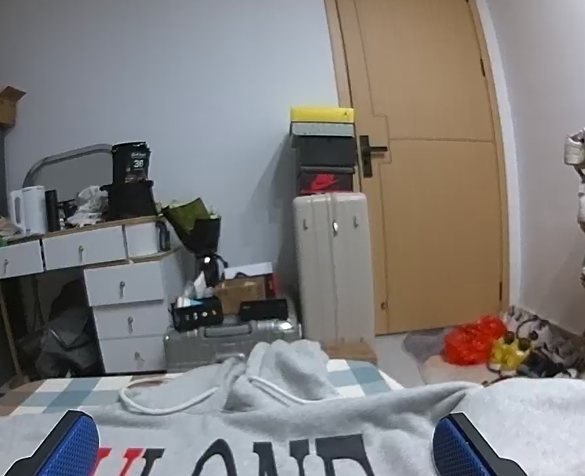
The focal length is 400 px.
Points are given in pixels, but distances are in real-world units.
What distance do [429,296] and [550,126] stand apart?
46.59 inches

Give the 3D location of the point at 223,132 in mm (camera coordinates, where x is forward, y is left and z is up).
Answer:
(2039, 350, 557)

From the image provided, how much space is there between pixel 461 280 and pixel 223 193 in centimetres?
141.6

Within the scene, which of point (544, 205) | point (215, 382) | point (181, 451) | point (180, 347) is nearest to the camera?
point (181, 451)

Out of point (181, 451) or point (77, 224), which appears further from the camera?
point (77, 224)

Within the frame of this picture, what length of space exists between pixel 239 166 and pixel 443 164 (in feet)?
3.664

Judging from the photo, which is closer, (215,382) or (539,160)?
(215,382)

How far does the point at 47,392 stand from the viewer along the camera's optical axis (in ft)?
2.032

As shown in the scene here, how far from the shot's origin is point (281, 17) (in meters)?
2.022

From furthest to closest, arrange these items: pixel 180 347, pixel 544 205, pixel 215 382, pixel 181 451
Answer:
pixel 544 205 > pixel 180 347 > pixel 215 382 > pixel 181 451

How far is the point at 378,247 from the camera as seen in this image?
214.4 centimetres

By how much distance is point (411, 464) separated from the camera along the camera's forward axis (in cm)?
32.2

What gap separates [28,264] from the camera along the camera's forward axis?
148.4cm

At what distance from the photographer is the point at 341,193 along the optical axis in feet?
5.299

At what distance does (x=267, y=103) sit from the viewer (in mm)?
2047

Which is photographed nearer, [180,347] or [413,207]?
[180,347]

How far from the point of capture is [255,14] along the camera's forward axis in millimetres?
2012

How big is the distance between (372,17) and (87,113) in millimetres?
1677

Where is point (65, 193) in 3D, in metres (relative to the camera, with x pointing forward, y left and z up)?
(1.919, 1.203, 0.275)

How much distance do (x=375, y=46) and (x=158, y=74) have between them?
3.915 feet

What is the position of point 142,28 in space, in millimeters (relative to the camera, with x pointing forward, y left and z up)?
(1971, 815, 1226)

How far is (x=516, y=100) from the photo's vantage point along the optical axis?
6.627ft

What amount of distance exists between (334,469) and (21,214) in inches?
67.56
